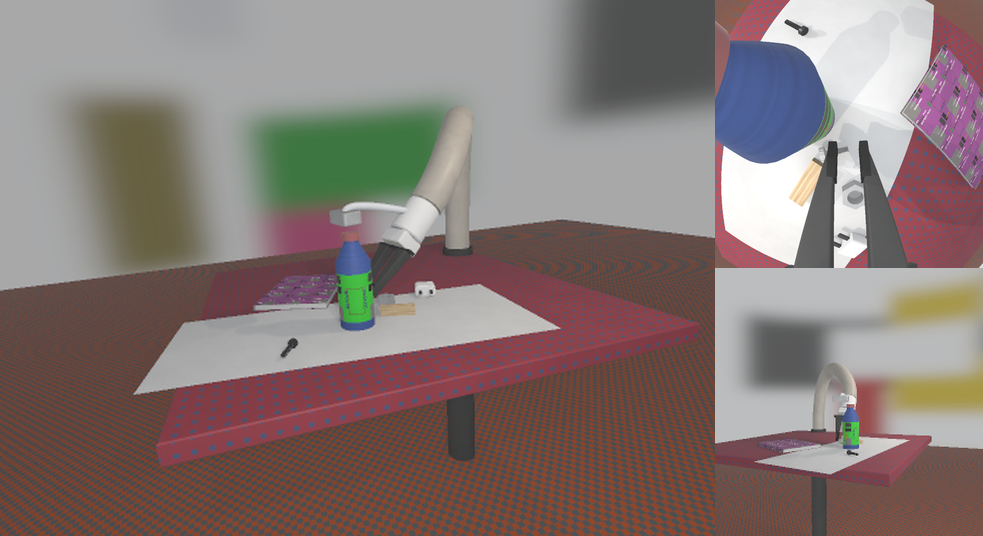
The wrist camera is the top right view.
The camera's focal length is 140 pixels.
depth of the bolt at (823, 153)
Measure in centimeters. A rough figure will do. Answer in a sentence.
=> In this image, the depth of the bolt at (823, 153) is roughly 15 centimetres.
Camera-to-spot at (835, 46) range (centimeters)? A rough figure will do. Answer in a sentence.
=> The camera is separated from the spot at (835, 46) by 17 centimetres.
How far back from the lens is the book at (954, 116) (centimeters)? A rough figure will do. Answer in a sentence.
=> The depth of the book at (954, 116) is 17 centimetres.
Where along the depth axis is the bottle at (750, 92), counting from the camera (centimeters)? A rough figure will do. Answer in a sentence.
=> The distance from the camera to the bottle at (750, 92) is 3 centimetres.
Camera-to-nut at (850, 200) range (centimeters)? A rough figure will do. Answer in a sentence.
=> Relative to the camera, the nut at (850, 200) sits at a depth of 17 centimetres.
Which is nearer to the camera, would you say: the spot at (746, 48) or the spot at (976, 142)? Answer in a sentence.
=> Of the spot at (746, 48) and the spot at (976, 142), the camera is closer to the spot at (746, 48).
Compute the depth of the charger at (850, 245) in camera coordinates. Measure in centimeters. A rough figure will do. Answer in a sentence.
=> Along the camera's viewing axis, the charger at (850, 245) is 16 centimetres out.
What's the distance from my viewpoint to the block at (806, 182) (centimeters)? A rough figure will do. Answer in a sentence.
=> The range from the camera to the block at (806, 182) is 16 centimetres.
